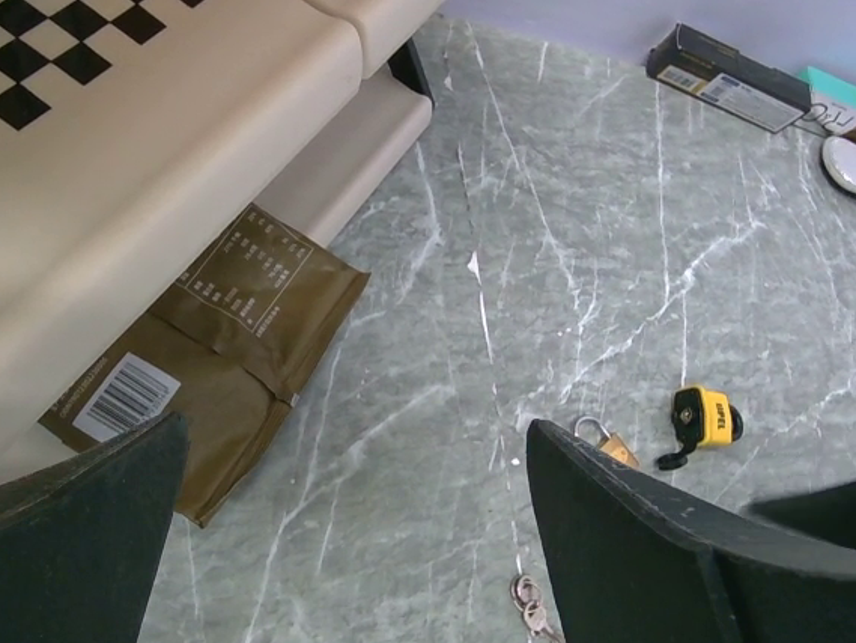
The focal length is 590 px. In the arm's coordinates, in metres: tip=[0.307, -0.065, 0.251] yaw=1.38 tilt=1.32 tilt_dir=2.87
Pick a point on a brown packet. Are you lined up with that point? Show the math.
Brown packet: at (235, 378)
Where the gripper would land if lowered vertically: (244, 542)
Error right in the picture ≈ -0.020 m
Error up in the picture ≈ 0.084 m
Picture right, in the arm's axes = (cos(yaw), sin(yaw)) = (cos(1.38), sin(1.38)) = (0.190, 0.982)
Picture up, in the arm's axes = (-sin(yaw), cos(yaw)) = (-0.982, 0.190)
Move = error right · picture right + error up · picture up = -0.020 · (0.190, 0.982) + 0.084 · (-0.982, 0.190) = (-0.086, -0.004) m
New position = tip + move = (0.307, -0.065) + (-0.086, -0.004) = (0.221, -0.069) m
Distance to move = √((-0.086)² + (-0.004)²) = 0.086 m
Lined up (within 0.02 m)? 0.086 ≥ 0.02, so no
